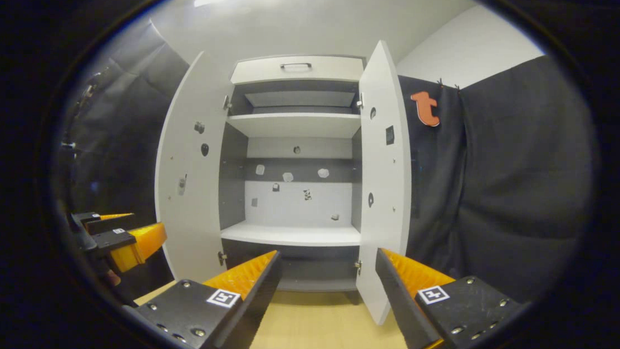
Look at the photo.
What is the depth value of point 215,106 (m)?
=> 0.455 m
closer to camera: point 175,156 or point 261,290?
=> point 261,290
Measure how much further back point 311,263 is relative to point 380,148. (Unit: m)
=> 0.375 m
